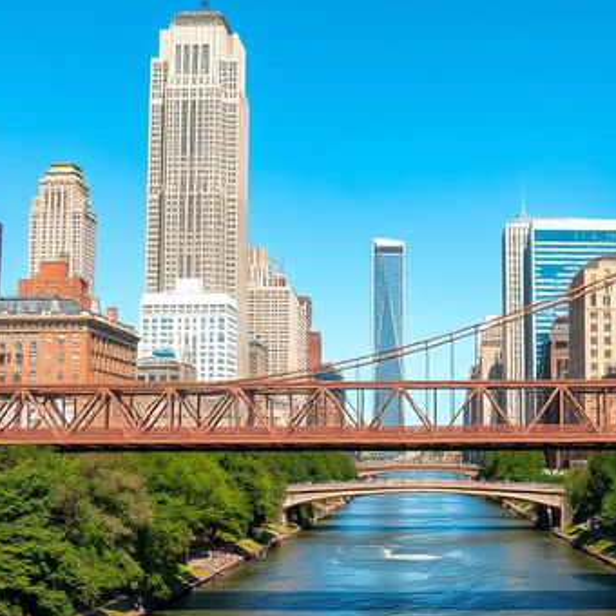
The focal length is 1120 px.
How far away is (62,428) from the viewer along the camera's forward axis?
8017 cm

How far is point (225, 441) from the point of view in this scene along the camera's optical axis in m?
75.7

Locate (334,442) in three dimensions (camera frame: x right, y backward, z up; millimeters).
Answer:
(1738, -73120, -8788)

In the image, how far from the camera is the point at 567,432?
77082 millimetres

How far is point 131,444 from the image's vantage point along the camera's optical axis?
76420 mm

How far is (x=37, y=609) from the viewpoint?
5857cm

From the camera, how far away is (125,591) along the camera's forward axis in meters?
79.9

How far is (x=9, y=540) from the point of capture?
5840 centimetres

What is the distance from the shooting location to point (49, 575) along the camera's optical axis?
58726 mm

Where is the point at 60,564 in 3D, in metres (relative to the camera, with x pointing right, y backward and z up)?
(-12.88, -59.74, -13.42)

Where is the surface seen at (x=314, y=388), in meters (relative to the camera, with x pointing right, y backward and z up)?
(0.47, -76.99, -5.52)

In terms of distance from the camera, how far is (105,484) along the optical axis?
73.2m

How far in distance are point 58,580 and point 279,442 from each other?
19.2m
